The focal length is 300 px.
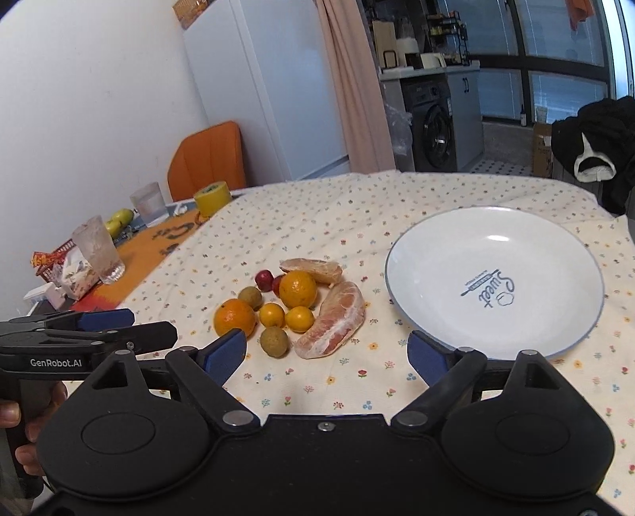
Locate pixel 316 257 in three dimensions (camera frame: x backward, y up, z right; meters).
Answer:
(-0.369, 0.007, -0.012)

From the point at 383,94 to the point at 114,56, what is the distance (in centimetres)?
137.2

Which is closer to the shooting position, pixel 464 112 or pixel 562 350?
pixel 562 350

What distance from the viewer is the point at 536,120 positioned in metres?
1.844

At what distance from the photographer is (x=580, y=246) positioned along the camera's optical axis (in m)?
0.209

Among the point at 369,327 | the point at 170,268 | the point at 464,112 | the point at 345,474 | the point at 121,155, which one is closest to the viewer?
the point at 345,474

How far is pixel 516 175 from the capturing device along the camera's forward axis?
1992mm

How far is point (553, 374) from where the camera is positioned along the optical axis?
0.209 ft

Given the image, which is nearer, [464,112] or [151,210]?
[151,210]

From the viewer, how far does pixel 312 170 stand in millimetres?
1155

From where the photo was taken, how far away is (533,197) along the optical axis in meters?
0.360

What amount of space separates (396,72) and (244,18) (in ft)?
2.939

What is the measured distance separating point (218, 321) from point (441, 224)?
25.2cm

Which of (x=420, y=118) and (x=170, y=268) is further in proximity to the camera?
(x=420, y=118)

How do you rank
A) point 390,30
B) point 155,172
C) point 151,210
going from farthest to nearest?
point 390,30, point 155,172, point 151,210

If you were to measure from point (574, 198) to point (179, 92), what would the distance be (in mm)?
1529

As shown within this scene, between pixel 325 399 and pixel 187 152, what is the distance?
135.0 cm

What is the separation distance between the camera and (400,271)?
0.265 m

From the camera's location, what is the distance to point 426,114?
1551 mm

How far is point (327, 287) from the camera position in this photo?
316 millimetres

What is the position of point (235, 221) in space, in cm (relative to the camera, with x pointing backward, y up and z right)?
(-52.5, 7.6, -16.8)

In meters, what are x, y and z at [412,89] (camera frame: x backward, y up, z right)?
(-1.428, 0.981, 0.492)

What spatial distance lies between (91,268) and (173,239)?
0.202 m
